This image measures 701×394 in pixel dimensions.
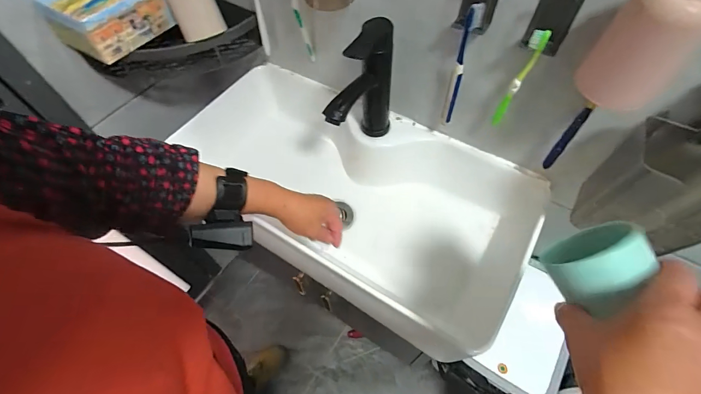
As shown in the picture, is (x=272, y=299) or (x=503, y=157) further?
(x=272, y=299)

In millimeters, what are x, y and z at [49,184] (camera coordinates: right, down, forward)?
(-231, -9, 257)

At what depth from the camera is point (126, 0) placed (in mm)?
514

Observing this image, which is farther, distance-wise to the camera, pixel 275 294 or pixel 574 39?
pixel 275 294

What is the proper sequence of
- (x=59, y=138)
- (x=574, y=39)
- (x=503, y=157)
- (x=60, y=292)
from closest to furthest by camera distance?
(x=60, y=292) → (x=59, y=138) → (x=574, y=39) → (x=503, y=157)

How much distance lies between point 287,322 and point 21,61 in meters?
0.982

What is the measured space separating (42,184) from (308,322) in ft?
3.473

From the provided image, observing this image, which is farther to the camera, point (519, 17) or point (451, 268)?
point (451, 268)

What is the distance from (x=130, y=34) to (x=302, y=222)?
42.1cm

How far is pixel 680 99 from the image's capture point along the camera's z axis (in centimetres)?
35.4

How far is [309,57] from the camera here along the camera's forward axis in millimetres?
604

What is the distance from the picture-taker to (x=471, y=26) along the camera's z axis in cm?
39.7

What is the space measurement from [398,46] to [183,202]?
372 mm

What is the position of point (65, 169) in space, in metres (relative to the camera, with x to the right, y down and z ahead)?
(-0.227, -0.022, 0.267)

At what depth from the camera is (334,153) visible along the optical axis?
2.306ft

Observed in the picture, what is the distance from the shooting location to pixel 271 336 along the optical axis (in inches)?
45.89

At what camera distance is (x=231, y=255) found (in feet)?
4.056

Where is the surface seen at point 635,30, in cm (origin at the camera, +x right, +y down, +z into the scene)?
(23.9, -14.0, 28.2)

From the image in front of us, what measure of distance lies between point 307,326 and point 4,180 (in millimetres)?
1078

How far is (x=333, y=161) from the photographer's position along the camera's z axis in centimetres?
70.9

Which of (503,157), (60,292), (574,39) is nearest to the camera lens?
(60,292)

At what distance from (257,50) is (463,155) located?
445 mm

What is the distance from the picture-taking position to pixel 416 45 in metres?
0.487
